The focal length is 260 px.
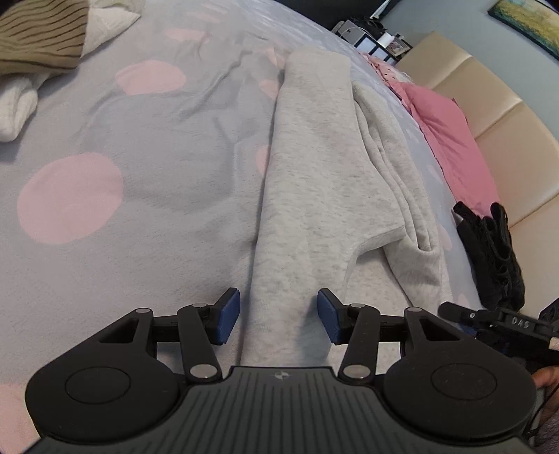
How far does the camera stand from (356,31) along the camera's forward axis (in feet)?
4.692

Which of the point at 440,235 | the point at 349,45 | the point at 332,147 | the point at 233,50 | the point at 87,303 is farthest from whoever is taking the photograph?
the point at 349,45

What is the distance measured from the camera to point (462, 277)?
15.14 inches

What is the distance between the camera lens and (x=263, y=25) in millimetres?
515

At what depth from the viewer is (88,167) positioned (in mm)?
132

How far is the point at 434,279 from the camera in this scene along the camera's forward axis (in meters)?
0.234

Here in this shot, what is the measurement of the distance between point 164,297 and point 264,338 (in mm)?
58

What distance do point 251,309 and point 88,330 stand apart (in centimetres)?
9.0

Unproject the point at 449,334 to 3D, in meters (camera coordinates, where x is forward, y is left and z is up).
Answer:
(0.071, -0.058, -0.035)

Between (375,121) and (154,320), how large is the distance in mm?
376

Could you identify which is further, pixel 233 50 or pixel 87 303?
pixel 233 50

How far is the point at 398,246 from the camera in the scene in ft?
0.764

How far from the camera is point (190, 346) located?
0.230 feet

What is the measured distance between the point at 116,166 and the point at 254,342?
0.460ft

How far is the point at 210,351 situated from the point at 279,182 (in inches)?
5.68

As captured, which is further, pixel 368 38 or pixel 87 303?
pixel 368 38

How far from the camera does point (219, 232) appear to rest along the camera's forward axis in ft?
0.551

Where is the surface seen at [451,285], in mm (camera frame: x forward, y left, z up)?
(334, -259, -82)

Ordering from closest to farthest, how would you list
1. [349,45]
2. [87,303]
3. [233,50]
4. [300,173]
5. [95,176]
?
1. [87,303]
2. [95,176]
3. [300,173]
4. [233,50]
5. [349,45]

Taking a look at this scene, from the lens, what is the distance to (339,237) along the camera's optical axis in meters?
0.186

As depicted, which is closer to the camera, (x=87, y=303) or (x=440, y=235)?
(x=87, y=303)

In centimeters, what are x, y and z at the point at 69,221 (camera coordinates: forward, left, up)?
(11.3, 12.1, 0.6)

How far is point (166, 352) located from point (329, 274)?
0.355ft
